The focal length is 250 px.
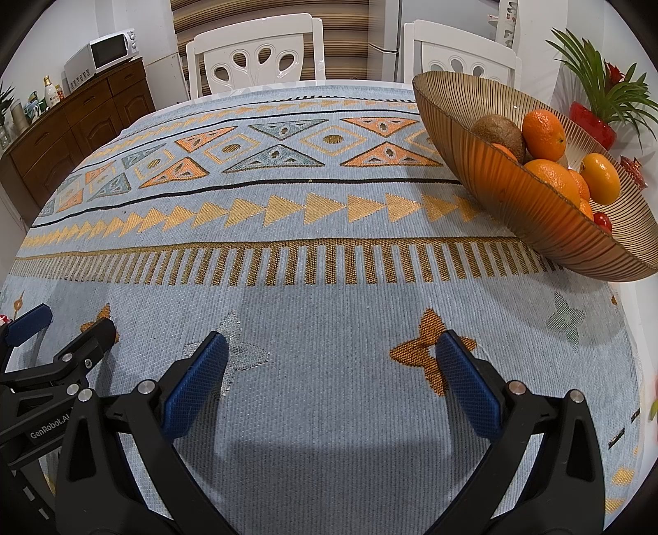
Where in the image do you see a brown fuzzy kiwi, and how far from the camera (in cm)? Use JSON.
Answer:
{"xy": [500, 134], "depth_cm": 13.7}

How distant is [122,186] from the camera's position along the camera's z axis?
0.203 m

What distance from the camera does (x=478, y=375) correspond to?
7.2 cm

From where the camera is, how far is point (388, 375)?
0.102 m

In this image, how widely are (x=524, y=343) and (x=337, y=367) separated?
0.341 ft

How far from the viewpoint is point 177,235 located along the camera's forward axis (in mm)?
155

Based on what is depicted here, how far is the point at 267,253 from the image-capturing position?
144 mm

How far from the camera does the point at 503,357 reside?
0.101 m

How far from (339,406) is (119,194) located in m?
0.283

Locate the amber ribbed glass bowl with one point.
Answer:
(535, 214)

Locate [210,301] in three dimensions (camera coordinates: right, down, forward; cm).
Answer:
(-6.4, 2.0, 12.5)

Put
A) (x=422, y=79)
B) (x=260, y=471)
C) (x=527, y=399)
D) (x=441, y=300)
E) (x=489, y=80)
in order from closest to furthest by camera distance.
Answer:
1. (x=527, y=399)
2. (x=260, y=471)
3. (x=441, y=300)
4. (x=422, y=79)
5. (x=489, y=80)

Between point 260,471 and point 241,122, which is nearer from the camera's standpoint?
point 260,471

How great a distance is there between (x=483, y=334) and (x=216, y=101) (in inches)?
19.99

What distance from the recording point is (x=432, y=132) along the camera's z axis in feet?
0.450

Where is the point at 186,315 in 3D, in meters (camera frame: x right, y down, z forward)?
(-0.077, 0.028, 0.120)

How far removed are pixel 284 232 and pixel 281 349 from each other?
2.85 inches

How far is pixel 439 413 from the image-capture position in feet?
0.295

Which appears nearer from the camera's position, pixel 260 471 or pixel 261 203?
pixel 260 471

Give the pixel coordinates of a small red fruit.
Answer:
(603, 221)

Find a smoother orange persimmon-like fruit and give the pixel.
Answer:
(601, 178)
